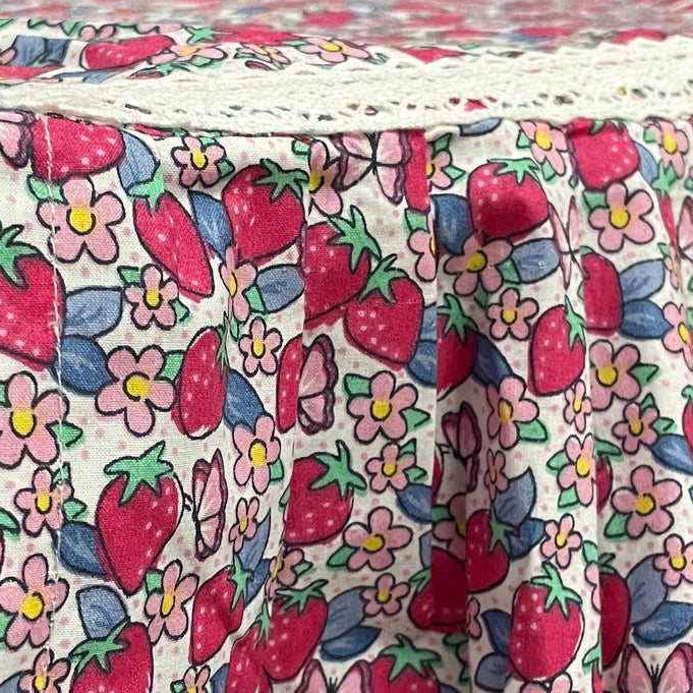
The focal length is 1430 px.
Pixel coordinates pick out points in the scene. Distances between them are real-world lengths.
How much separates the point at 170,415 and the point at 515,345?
109 millimetres

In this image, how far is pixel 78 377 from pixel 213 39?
0.52 feet

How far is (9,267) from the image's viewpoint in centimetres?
33

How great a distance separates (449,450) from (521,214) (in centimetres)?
8

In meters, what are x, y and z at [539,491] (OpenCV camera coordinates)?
(0.06, 0.04, 0.41)

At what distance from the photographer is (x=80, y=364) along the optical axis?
1.11 ft

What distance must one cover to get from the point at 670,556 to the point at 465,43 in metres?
0.22

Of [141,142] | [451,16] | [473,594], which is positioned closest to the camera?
[141,142]

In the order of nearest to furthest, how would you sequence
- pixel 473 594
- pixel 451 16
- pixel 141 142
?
pixel 141 142
pixel 473 594
pixel 451 16

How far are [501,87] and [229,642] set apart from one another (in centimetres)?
19

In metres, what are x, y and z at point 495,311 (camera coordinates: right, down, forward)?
(0.04, -0.01, 0.41)

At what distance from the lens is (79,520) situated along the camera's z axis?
34cm

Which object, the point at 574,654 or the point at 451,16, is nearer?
the point at 574,654

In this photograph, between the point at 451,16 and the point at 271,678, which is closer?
the point at 271,678

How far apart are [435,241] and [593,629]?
122 mm

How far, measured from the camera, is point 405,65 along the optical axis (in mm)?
455

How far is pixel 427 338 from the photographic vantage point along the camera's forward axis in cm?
41

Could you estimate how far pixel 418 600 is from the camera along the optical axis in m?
0.45

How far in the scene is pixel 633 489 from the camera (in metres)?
0.43

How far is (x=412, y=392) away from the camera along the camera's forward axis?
42 cm

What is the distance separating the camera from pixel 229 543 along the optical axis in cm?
37

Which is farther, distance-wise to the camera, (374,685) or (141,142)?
(374,685)

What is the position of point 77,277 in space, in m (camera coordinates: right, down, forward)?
(-0.06, -0.02, 0.34)
